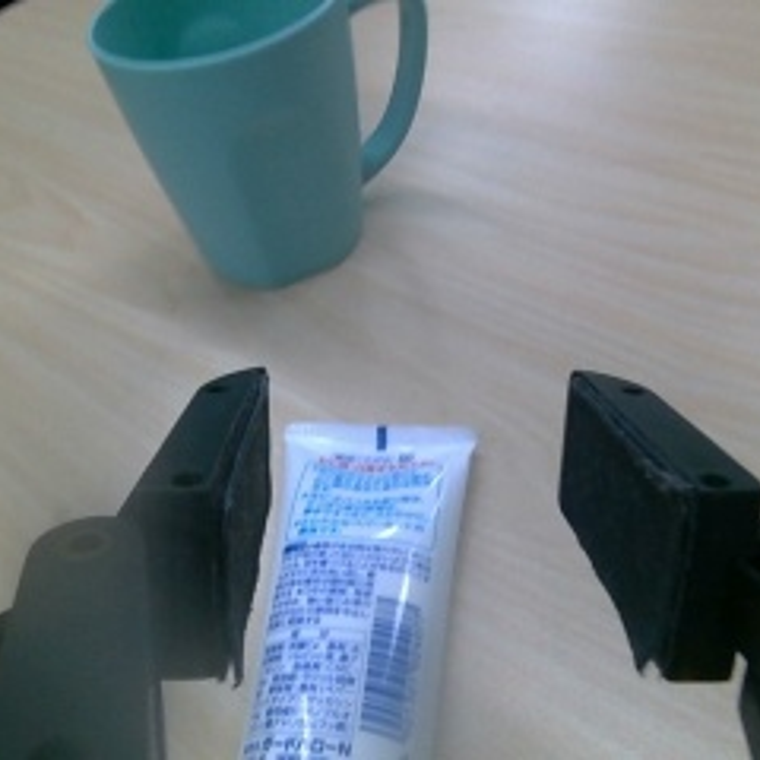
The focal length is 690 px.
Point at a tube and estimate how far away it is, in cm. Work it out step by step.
Position in the image: (359, 603)
Opposite edges: (270, 582), (449, 607)
Apparent span = √((449 − 270)² + (607 − 582)²) = 181 px
True span ≈ 4.7 cm
Depth = focal length × true span / apparent span = 690 × 4.7 / 181 = 17.9 cm
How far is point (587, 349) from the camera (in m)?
0.24
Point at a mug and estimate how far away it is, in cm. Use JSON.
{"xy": [258, 134], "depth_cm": 21.9}
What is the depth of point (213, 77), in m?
0.20
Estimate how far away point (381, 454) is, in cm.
21.5
